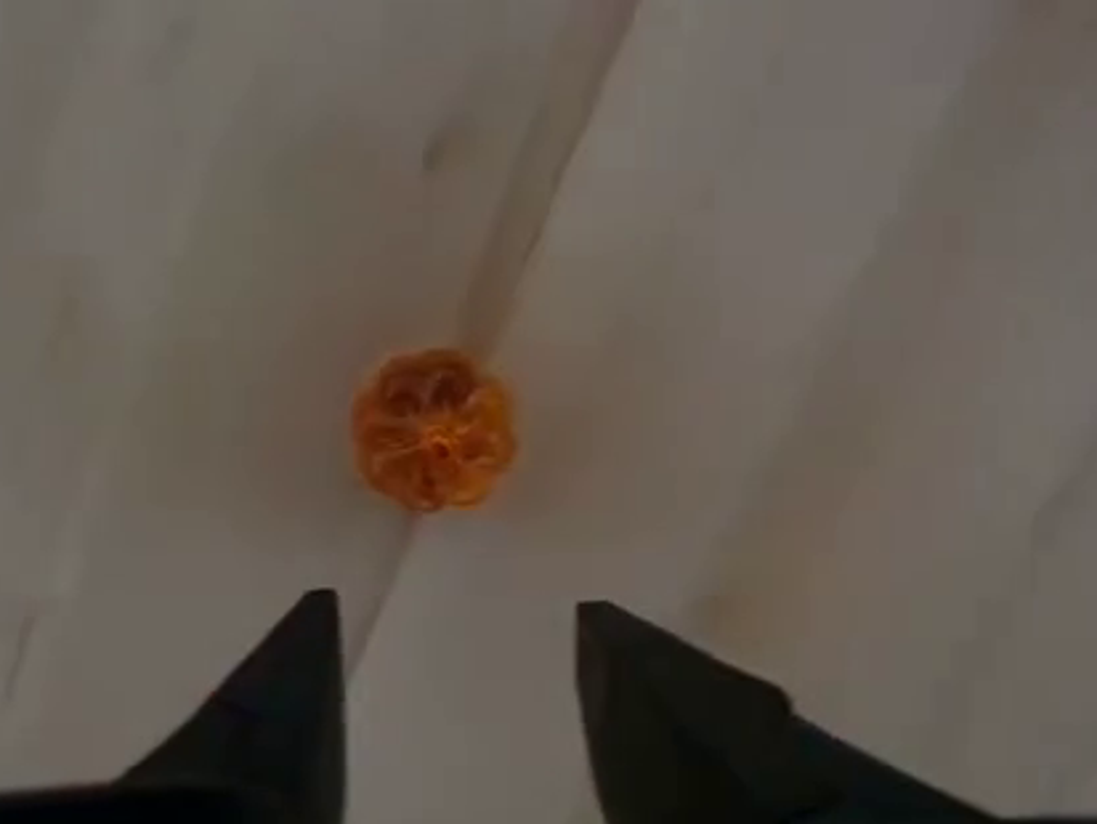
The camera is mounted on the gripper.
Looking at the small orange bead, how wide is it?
About 0.024 meters
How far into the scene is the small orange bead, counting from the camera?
About 0.128 meters
